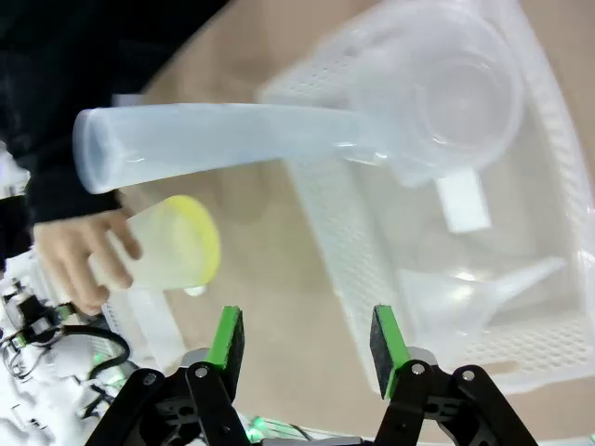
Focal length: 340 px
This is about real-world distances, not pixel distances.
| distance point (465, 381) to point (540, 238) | 21.9 centimetres |
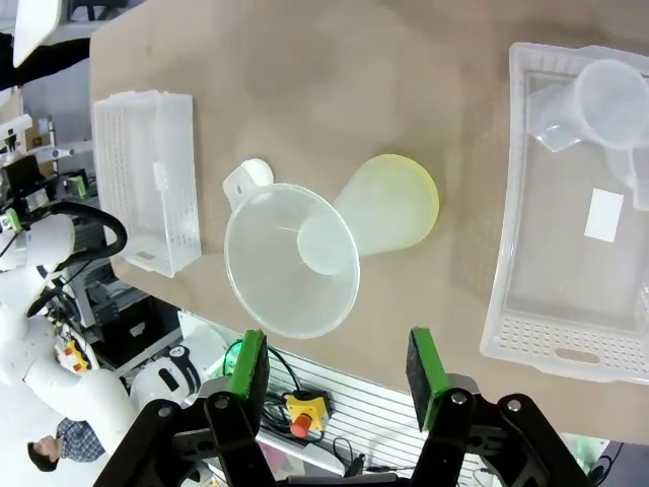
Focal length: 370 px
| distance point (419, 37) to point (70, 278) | 173.8 centimetres |
